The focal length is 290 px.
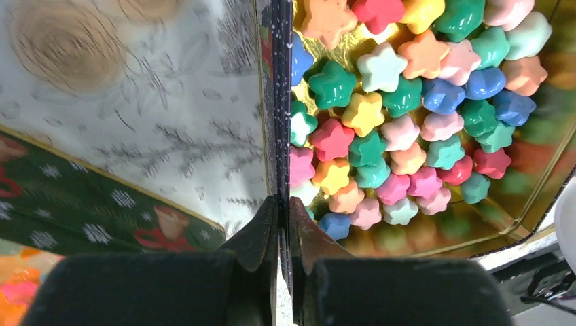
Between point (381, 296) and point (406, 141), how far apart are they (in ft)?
0.490

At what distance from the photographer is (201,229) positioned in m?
0.174

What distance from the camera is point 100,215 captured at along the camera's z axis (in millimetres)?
130

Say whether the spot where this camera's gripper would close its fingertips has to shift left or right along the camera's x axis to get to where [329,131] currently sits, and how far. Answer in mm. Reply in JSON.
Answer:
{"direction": "right", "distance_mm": 23}

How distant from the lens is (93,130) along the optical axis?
5.46 inches

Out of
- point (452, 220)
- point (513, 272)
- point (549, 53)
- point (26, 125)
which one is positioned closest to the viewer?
point (26, 125)

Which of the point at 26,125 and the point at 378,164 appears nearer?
the point at 26,125

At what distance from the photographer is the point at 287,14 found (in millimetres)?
76

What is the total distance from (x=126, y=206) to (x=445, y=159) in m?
0.184

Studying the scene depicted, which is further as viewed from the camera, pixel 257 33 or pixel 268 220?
pixel 257 33

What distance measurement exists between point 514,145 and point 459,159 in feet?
0.123

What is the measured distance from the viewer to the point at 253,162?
172mm

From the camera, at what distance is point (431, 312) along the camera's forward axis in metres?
0.030

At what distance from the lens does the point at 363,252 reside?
190 mm

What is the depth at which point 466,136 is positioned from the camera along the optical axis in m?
0.190

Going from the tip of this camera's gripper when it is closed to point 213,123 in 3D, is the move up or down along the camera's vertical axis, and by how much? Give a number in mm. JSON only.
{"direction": "up", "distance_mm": 41}

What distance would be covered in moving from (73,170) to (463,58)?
19.8 centimetres

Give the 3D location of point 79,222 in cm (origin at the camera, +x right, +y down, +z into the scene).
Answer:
(-8.7, 2.3, 11.9)

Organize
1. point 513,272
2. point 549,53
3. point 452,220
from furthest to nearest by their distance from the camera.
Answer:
point 513,272 → point 452,220 → point 549,53

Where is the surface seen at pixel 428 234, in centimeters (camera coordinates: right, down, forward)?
(9.6, 4.7, 20.1)

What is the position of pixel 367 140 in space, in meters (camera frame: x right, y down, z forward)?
(0.043, -0.014, 0.160)

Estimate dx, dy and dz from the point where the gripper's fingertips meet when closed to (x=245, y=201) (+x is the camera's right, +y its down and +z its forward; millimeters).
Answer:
(-26, 4, 37)

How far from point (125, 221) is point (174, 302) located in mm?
126

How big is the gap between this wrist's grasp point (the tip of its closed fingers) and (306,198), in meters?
0.026

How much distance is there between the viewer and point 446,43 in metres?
0.144

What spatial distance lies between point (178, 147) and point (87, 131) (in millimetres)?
41

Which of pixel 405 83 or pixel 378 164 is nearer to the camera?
pixel 405 83
